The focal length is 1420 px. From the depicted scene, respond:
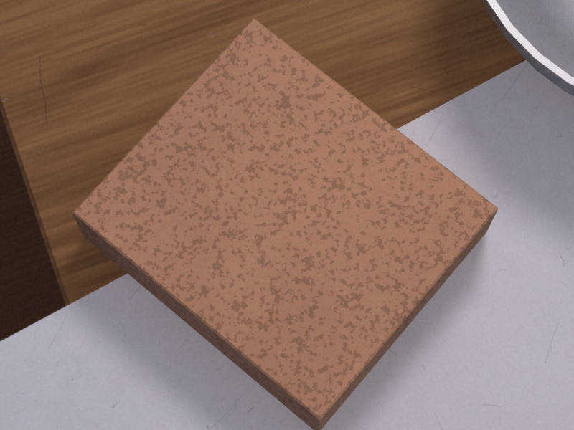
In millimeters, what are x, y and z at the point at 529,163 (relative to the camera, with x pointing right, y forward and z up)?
(104, 609, 22)

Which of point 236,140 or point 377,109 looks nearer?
point 236,140

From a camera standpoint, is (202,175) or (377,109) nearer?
(202,175)

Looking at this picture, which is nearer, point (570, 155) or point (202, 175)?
point (202, 175)

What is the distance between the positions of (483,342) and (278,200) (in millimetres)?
105

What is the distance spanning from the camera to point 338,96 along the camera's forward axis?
57.9 centimetres

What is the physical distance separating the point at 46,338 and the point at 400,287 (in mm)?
148

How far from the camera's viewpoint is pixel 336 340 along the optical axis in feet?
1.802

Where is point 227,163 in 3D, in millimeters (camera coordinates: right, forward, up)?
(-24, 570, 21)

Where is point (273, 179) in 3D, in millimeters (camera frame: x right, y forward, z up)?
(-5, 568, 14)

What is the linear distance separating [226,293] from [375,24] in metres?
0.150

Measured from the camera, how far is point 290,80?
1.906 feet

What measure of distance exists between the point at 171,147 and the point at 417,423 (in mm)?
150

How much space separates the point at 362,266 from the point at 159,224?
8.2 cm

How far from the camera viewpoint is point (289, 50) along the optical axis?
0.585m

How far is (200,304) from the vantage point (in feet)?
1.816

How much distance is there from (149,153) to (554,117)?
17.8 cm

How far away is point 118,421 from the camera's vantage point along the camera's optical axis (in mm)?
576

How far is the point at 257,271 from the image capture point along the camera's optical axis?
55.7cm

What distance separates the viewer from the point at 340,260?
1.833ft

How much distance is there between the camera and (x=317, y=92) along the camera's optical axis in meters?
0.579
